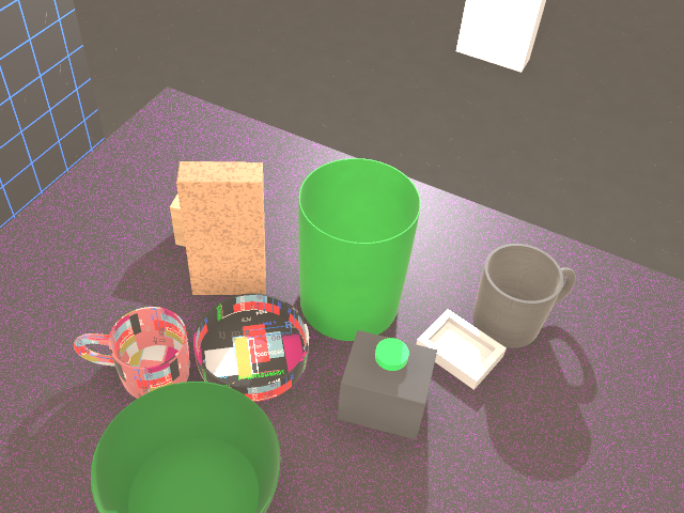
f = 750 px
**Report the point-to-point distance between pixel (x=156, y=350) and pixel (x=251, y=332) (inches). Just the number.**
4

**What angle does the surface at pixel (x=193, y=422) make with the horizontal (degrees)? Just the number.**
69

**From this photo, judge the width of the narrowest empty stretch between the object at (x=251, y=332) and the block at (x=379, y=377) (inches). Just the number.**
2

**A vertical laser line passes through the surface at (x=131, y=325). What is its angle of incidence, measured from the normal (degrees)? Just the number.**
89

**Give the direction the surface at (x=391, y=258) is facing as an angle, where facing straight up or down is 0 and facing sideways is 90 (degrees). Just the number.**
89

